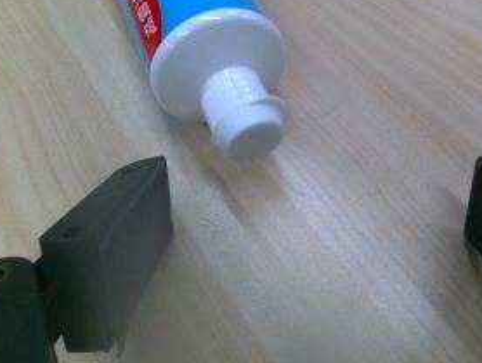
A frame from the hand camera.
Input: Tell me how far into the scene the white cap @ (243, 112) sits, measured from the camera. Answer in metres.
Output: Maybe 0.094 m.
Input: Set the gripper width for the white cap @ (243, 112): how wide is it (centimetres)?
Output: Something like 1.8 cm.
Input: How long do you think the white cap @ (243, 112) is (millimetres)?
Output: Estimated 25 mm.
